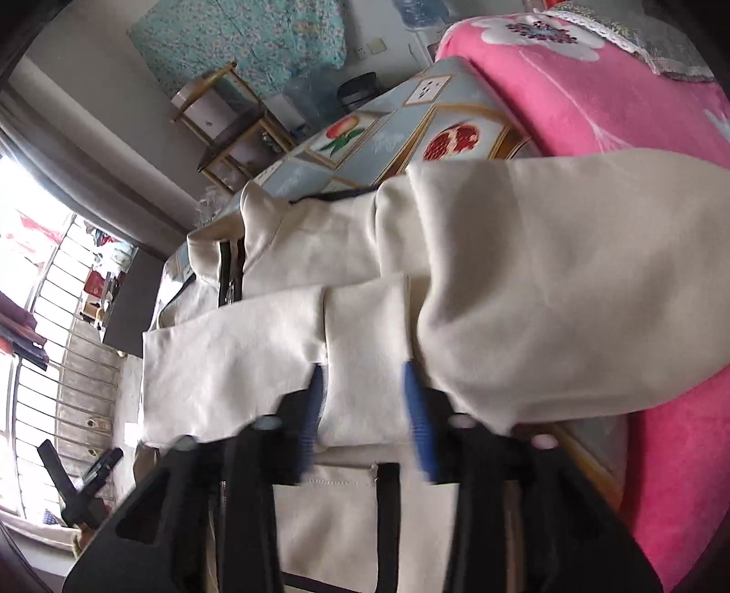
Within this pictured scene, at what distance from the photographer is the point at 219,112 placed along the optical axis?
1.272 meters

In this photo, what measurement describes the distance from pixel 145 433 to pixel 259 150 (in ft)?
5.825

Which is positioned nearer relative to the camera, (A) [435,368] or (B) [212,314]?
(A) [435,368]

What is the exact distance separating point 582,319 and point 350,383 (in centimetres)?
15.3

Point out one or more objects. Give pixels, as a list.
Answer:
- pink blanket (570, 104)

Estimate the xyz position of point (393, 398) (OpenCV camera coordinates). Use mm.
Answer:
(20, 61, 167)

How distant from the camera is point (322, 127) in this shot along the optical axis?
147.8 centimetres

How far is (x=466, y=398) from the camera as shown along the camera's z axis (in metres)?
0.136

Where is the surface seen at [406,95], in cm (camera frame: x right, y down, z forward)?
(6.8, -31.7, 34.3)

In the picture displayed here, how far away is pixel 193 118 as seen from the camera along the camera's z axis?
1165mm

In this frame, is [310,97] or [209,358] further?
[310,97]

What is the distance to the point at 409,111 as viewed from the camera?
317 millimetres

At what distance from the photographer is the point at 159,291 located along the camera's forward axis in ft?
1.670

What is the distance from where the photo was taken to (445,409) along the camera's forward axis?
8.2 cm

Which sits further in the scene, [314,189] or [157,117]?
[157,117]

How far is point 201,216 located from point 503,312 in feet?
5.649

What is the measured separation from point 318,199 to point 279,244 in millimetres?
67

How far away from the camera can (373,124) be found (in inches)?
13.94
